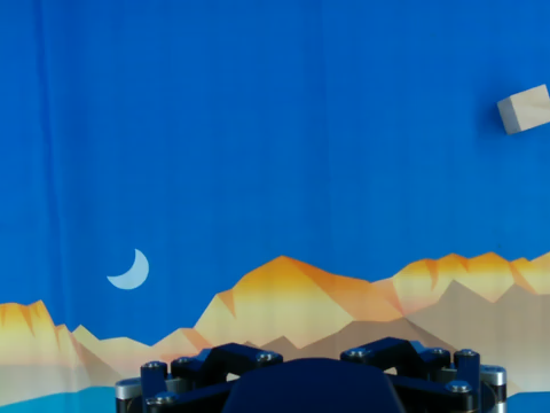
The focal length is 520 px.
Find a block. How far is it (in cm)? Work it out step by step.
Pixel: (525, 108)
Edges: (520, 92), (532, 128)
Span in pixels = √((532 − 520)² + (128 − 92)²) = 38 px
True span ≈ 3.1 cm
Depth = focal length × true span ÷ span in pixels = 520 × 3.1 ÷ 38 = 42.4 cm
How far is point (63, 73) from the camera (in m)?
0.446
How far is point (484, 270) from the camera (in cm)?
45.2
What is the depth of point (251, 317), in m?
0.450
